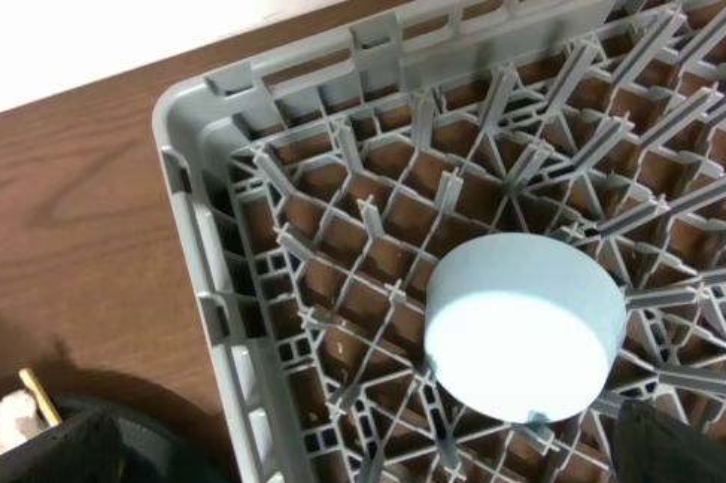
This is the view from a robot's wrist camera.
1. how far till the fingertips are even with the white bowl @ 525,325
14.3 cm.
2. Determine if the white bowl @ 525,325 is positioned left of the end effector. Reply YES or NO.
NO.
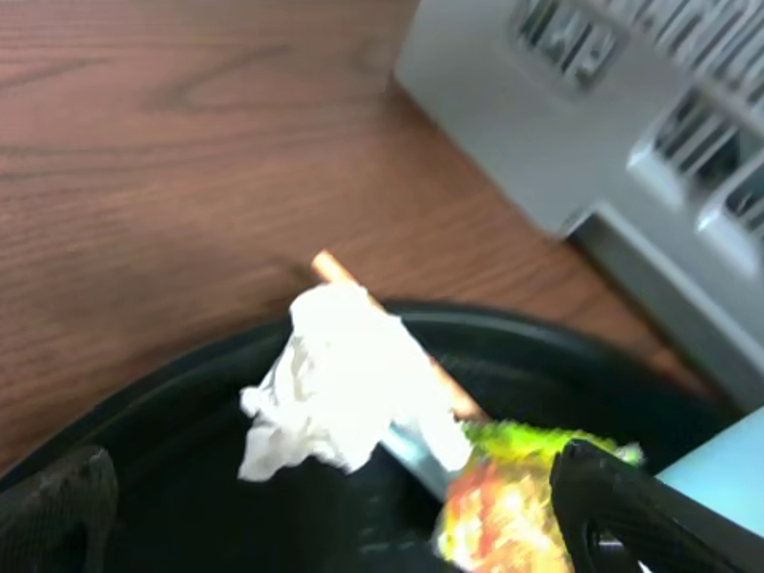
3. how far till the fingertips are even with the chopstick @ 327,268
10.5 cm.
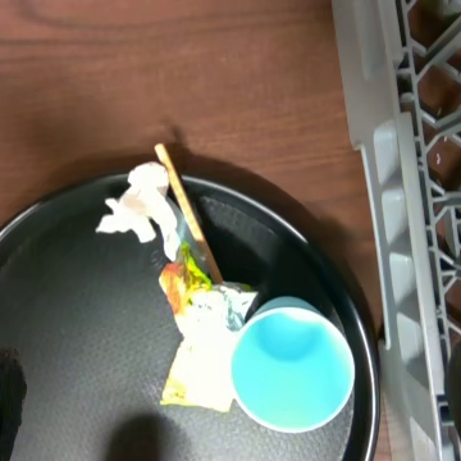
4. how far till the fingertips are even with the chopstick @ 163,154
23.3 cm.
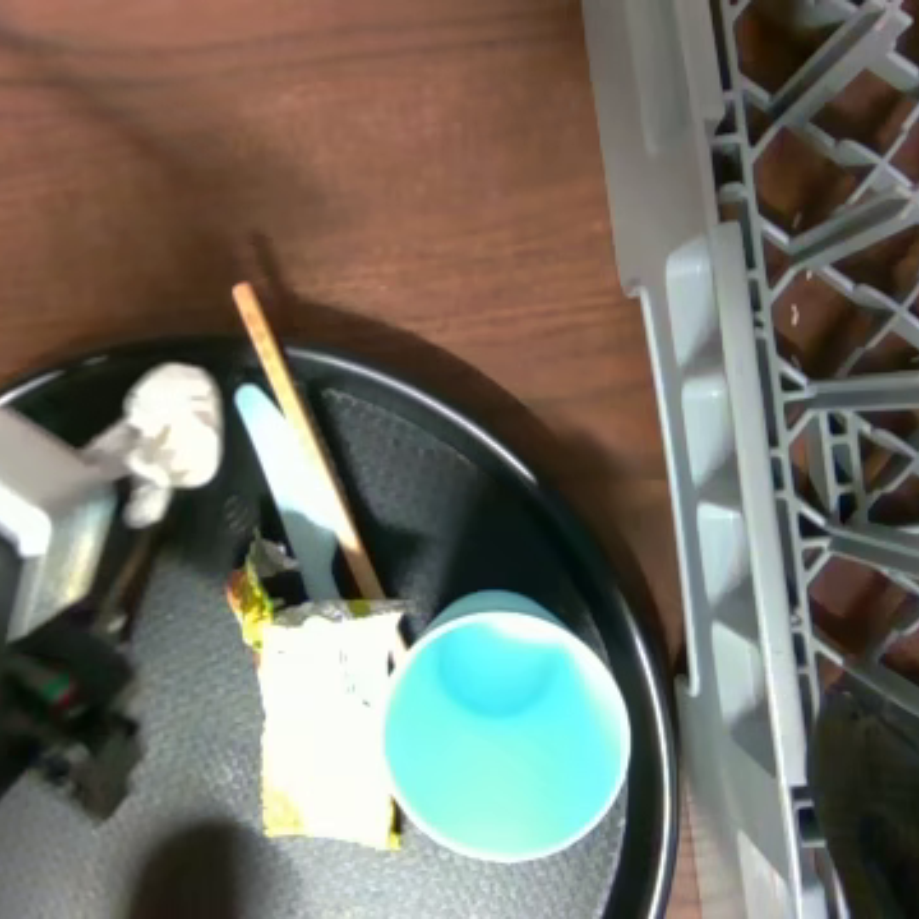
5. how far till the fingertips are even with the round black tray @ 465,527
22.0 cm.
